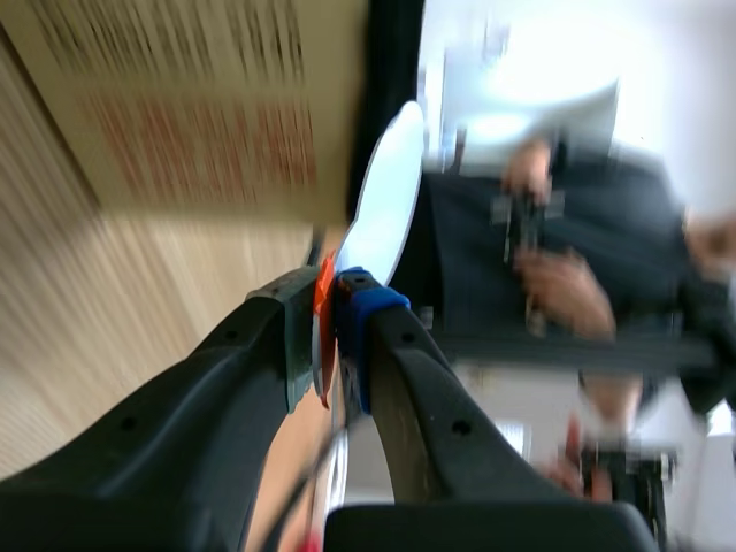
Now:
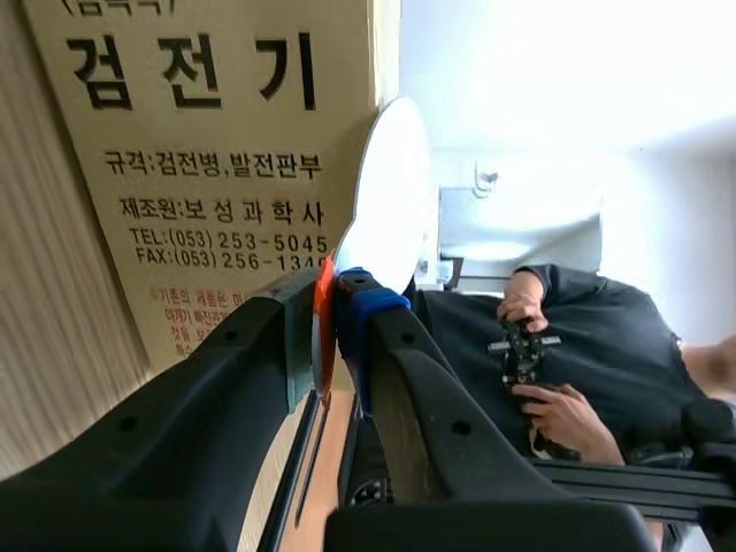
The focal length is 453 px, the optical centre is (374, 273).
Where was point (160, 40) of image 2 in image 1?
out of view
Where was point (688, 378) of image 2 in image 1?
[689, 251]
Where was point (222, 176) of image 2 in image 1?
out of view
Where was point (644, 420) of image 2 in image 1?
[640, 290]
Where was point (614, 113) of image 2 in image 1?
out of view
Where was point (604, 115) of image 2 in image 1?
out of view
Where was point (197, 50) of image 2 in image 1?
out of view
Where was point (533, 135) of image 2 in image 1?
out of view
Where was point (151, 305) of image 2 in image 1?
[85, 124]
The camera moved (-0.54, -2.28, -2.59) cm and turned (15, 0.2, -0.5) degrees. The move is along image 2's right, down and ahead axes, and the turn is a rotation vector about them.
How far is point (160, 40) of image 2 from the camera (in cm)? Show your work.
Match in image 1: out of view, so can't triangulate
Depth ~ 12.6 cm
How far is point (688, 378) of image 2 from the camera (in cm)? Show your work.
Match in image 1: (689, 251)
Lens distortion: small
Corrected for the turn = (689, 251) rotated by (-15, -0.2, 0.5) degrees = (693, 374)
Shift in x = 693 - 688 = 5 px, too small to triangulate
Depth ~ 92.2 cm
